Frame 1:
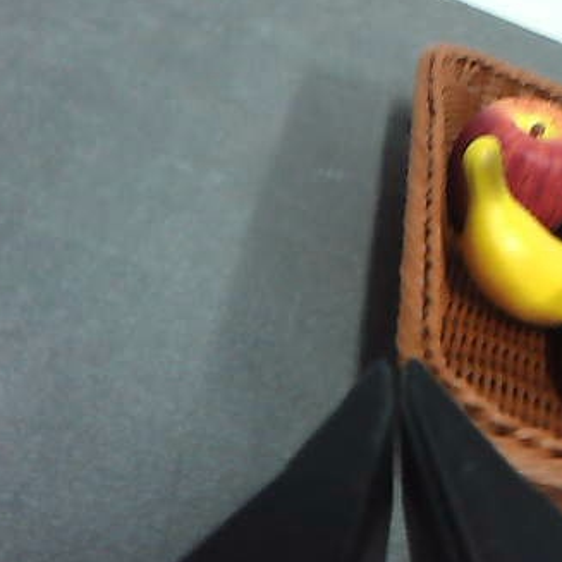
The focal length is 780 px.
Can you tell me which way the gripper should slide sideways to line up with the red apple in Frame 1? right
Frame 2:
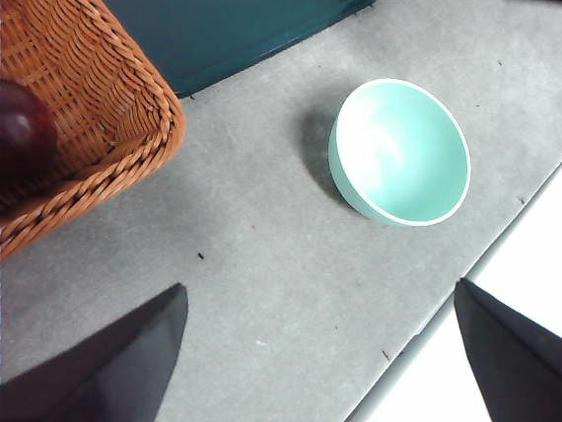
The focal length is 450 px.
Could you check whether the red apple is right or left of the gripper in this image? left
